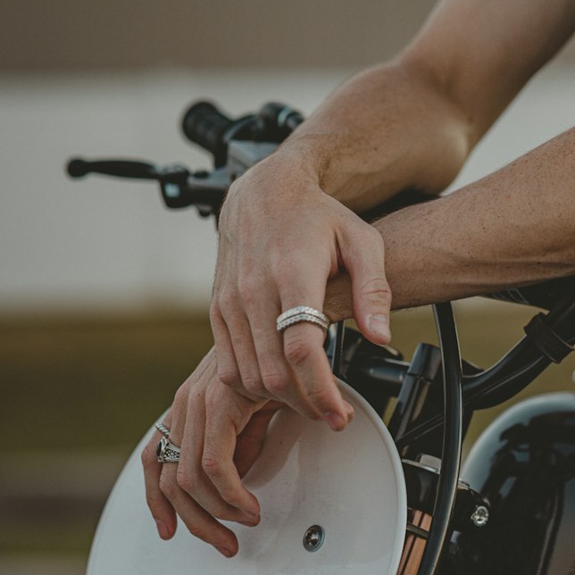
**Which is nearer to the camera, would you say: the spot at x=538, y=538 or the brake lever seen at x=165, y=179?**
the spot at x=538, y=538

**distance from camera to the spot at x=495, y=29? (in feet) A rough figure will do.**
5 feet

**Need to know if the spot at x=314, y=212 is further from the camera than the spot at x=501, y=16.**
no

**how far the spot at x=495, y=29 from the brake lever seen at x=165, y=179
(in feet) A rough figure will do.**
1 foot

